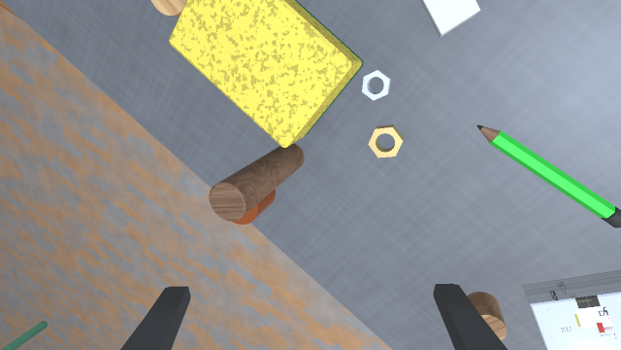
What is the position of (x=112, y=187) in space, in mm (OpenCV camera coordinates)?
(-769, 47, 1251)

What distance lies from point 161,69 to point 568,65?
0.894 ft

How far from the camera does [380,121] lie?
21.5cm

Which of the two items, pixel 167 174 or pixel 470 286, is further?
pixel 167 174

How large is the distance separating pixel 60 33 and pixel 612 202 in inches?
16.77

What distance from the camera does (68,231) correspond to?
1437 mm

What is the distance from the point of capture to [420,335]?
0.852ft

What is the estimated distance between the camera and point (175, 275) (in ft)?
4.258

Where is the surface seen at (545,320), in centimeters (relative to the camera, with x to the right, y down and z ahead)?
(14.7, 9.1, 20.2)

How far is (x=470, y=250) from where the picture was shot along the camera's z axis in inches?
8.82

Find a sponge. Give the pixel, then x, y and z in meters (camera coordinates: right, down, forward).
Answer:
(267,60), at (-0.025, -0.066, 0.186)

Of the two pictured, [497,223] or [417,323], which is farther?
[417,323]

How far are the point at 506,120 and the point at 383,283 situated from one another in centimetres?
14.6

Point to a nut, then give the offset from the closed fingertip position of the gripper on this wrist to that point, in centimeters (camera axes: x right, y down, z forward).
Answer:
(385, 151), offset (4.9, -5.3, 10.9)

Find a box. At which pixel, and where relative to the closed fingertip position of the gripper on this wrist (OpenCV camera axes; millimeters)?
[578, 311], offset (160, 45, 89)

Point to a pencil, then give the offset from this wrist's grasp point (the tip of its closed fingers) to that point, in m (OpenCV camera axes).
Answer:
(553, 176), offset (0.139, -0.036, 0.081)

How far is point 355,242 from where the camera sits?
252mm

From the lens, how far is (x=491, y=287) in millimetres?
228

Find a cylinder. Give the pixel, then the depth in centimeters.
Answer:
(254, 182), 17.5 centimeters

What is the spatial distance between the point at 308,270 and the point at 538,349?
6.94 inches

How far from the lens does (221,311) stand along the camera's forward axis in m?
1.277

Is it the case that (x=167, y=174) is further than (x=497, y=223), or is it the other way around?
(x=167, y=174)
